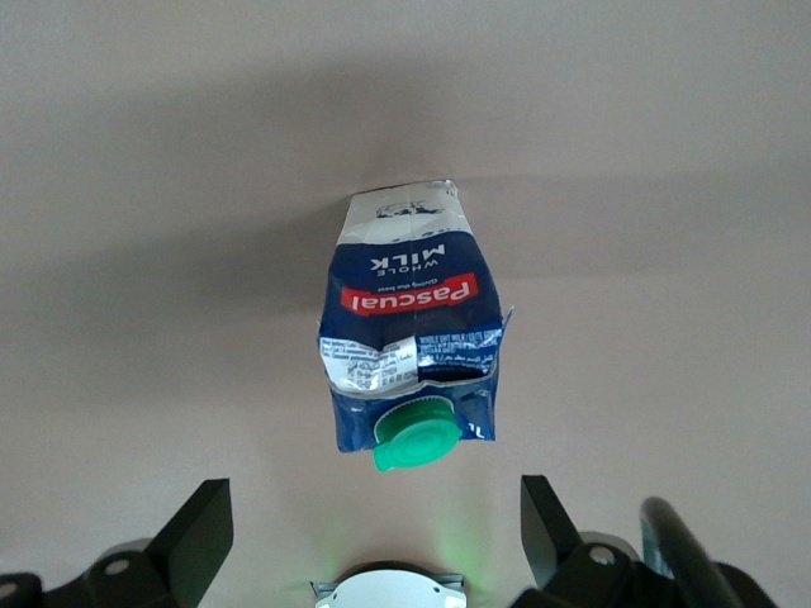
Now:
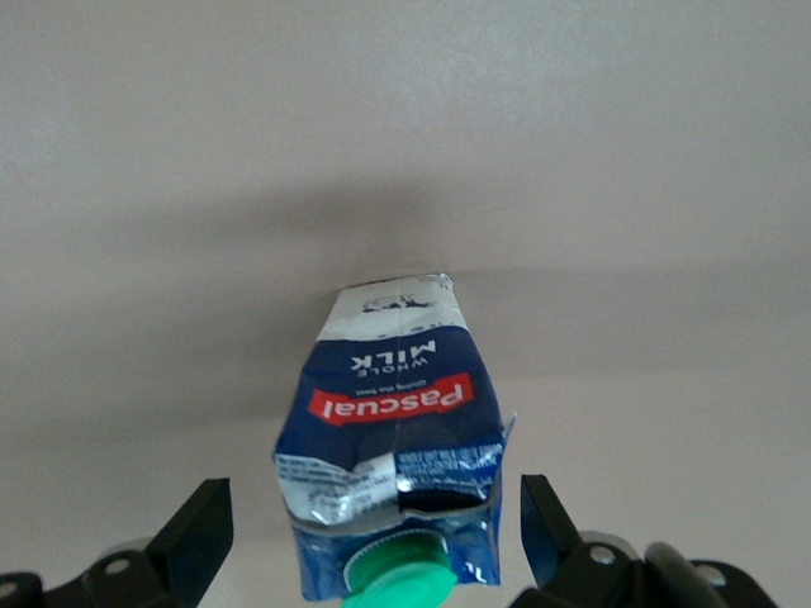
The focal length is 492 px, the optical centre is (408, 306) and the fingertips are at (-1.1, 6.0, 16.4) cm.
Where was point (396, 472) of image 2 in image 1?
[417, 351]
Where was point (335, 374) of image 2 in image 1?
[357, 273]
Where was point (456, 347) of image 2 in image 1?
[463, 250]
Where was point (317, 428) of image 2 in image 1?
[350, 318]
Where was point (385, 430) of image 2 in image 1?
[405, 319]
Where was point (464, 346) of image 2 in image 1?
[469, 249]
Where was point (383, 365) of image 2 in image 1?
[399, 266]
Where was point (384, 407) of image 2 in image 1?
[402, 301]
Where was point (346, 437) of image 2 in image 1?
[373, 325]
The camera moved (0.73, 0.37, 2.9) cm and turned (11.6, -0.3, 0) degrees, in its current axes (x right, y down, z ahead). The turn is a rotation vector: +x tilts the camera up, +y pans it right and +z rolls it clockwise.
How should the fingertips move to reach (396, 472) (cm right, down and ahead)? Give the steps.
In image 1: (417, 351)
Lens distortion: small
With the camera's turn undone = (417, 351) rotated by (-11.6, 0.3, 0) degrees = (420, 455)
Shift in x = 420 − 396 = 24 px
Pixels from centre = 420 − 408 = 12 px
Depth = (focal length × move right − pixels from centre × move ahead) / shift = (492 × 0.73 − 12 × 2.9) / 24 = (359.16 − 34.8) / 24 = 324.36 / 24 = 13.5 cm
Right of the camera = (x − centre x) × depth / focal length = (396 − 408) × 13.5 / 492 = -0.3 cm
Down from the camera = (y − centre y) × depth / focal length = (472 − 306) × 13.5 / 492 = 4.6 cm
Offset = (right, down, depth) − fingertips = (-0.3, 4.6, 13.5) − (-1.1, 6.0, 16.4) = (0.8, -1.4, -2.9) cm
Between the fingers? maybe
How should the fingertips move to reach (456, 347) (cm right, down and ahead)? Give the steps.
In image 1: (463, 250)
Lens distortion: small
With the camera's turn undone = (463, 250) rotated by (-11.6, 0.3, 0) degrees = (465, 350)
Shift in x = 465 − 456 = 9 px, too small to triangulate
Depth ≈ 20.3 cm
Right of the camera = (x − centre x) × depth / focal length = (456 − 408) × 20.3 / 492 = 2.0 cm
Down from the camera = (y − centre y) × depth / focal length = (347 − 306) × 20.3 / 492 = 1.7 cm
Offset = (right, down, depth) − fingertips = (2.0, 1.7, 20.3) − (-1.1, 6.0, 16.4) = (3.1, -4.3, 3.9) cm
Between the fingers? no
